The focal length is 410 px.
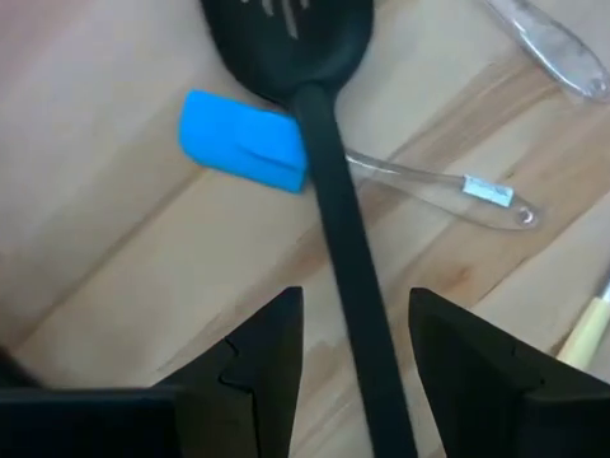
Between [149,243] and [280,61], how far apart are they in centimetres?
10.3

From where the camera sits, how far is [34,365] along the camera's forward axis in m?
0.205

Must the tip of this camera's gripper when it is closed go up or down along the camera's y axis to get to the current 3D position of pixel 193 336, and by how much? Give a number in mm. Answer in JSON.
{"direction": "down", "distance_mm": 33}

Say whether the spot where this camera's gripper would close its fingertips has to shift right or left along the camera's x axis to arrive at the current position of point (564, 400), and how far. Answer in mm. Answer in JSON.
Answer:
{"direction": "right", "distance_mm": 17}

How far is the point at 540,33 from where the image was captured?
187 mm

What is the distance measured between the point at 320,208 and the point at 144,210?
0.084m

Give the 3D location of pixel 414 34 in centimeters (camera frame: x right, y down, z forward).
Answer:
(5.0, -8.9, 18.7)

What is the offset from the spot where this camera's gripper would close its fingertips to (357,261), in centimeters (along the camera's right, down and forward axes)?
(0.9, -0.6, 7.1)

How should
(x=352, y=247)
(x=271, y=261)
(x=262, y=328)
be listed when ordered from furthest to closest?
1. (x=271, y=261)
2. (x=352, y=247)
3. (x=262, y=328)

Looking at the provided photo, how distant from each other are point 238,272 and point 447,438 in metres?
0.135

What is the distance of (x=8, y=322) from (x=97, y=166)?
0.089 m

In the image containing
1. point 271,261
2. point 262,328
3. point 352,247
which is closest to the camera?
point 262,328

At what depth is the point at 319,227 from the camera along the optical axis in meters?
0.198

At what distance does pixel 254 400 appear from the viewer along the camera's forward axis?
5.8cm

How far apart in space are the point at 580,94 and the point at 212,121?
174 mm

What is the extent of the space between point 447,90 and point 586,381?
0.159 m

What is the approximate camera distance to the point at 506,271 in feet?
0.666

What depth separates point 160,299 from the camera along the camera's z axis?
202mm

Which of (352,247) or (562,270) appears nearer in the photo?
(352,247)

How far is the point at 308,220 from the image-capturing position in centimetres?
19.8

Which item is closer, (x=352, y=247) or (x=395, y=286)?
(x=352, y=247)

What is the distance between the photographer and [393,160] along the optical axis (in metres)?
0.195

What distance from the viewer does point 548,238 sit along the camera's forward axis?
20.1cm

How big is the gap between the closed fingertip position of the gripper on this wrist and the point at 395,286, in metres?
0.100

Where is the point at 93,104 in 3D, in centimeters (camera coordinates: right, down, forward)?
(-9.5, -5.6, 18.8)

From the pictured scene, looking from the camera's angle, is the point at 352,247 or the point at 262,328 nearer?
the point at 262,328

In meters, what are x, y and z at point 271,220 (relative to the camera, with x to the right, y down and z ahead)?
(-0.016, -0.004, 0.197)
